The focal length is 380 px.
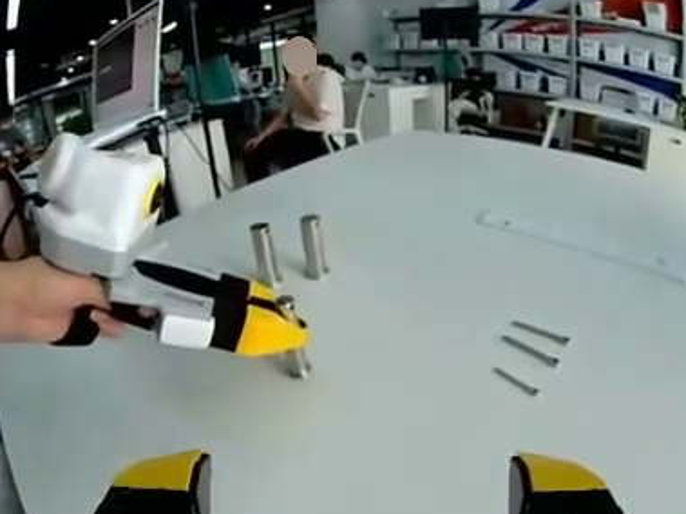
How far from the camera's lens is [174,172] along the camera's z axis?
6.618 ft

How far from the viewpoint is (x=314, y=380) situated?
267mm

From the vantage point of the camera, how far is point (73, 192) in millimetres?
161

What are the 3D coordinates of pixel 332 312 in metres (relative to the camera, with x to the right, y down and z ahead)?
(-0.010, 0.049, 0.341)

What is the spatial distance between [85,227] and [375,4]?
21.326ft

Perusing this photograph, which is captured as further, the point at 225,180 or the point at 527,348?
the point at 225,180

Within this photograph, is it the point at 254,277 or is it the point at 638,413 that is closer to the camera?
the point at 638,413

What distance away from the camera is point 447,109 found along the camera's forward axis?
382.5 centimetres

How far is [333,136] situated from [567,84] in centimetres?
374.9

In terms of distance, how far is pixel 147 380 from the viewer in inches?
10.80

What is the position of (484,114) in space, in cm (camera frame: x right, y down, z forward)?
(185.5, -190.8, 460.7)

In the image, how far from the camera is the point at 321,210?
0.564 metres

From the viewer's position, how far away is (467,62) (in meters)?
4.769

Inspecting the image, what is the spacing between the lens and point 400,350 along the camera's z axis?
28.9 cm

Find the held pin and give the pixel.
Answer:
(294, 355)

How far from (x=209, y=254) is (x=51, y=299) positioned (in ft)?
0.971

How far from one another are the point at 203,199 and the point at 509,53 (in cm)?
464.6

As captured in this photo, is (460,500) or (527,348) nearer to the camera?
(460,500)

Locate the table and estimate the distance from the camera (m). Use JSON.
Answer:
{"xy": [371, 227], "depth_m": 0.498}
